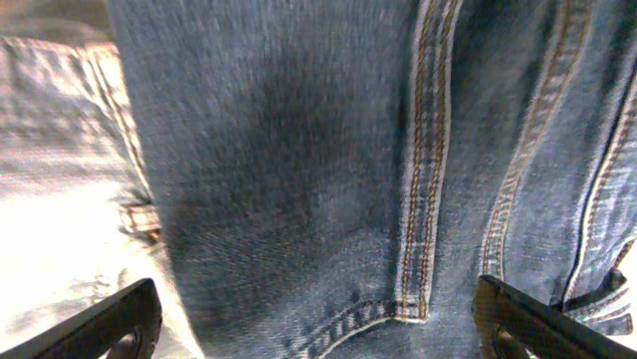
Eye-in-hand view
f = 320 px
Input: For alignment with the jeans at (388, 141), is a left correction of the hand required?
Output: No
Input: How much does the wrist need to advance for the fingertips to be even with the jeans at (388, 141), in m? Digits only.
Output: 0.041
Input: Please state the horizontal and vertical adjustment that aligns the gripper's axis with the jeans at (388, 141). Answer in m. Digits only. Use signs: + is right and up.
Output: 0.026, 0.033
